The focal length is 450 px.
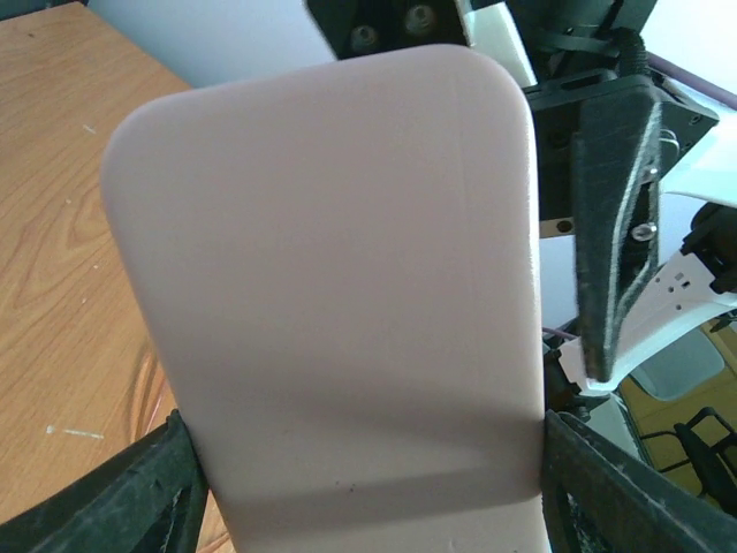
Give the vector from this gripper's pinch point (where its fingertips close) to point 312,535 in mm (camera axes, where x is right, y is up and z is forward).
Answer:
(-13, -21, 2)

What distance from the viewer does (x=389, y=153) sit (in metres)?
0.075

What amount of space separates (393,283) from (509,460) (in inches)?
1.74

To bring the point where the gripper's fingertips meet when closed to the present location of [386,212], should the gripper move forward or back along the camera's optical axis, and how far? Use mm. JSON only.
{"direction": "back", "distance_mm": 17}

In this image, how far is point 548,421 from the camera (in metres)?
0.090

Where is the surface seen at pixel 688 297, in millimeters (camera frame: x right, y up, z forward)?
(303, -19, 417)

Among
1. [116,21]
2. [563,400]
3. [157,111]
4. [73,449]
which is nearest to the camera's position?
[157,111]

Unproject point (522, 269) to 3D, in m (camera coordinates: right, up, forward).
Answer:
(0.028, 0.002, 0.081)

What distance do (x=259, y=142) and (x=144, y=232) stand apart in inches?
1.01

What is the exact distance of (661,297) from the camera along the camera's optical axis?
0.439 meters

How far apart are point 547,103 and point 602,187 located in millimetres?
38

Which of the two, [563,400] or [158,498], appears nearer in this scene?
[158,498]

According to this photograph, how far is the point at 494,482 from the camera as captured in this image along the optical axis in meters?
0.092

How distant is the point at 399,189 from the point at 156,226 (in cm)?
4.2

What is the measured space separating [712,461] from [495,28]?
2.937 metres

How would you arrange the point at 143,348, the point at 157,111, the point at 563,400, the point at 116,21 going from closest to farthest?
1. the point at 157,111
2. the point at 143,348
3. the point at 563,400
4. the point at 116,21

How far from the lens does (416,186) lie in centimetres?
7.7

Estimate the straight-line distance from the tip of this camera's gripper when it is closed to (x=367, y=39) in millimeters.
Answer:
118

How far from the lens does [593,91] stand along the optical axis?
0.137 m

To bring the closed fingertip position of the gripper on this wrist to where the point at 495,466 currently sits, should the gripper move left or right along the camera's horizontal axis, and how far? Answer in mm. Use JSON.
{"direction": "right", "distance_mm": 25}

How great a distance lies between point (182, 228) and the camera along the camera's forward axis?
0.078m

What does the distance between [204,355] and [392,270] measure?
0.039 meters

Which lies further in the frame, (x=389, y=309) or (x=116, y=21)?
(x=116, y=21)

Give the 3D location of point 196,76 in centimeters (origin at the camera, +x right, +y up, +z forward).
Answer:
(-24.9, 29.8, 66.1)

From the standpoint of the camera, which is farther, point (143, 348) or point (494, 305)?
point (143, 348)

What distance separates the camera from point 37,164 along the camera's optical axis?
1.268 feet

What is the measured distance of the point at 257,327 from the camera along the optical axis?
0.083m
